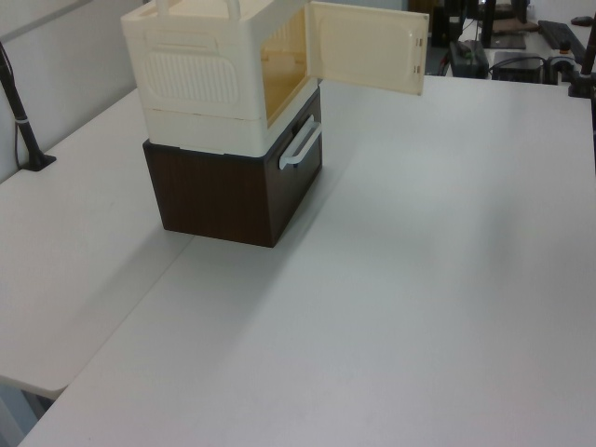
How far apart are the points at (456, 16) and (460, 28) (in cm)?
3.0
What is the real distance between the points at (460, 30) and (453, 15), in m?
0.041
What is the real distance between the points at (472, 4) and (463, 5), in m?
0.092
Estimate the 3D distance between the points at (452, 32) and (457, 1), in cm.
6.4
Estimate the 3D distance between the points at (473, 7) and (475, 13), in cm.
1.1
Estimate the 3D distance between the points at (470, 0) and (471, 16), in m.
0.030
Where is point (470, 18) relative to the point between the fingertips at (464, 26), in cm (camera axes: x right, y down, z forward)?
2.1, -2.6, 2.8
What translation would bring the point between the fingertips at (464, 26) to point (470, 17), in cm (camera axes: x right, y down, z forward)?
2.1, -2.8, 2.7
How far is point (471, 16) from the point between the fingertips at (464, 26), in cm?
4.4
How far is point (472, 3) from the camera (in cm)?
109.2
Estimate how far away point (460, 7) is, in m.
1.015
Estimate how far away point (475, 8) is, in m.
1.096
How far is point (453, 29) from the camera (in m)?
1.040
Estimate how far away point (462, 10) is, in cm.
101.8
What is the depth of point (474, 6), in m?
1.095
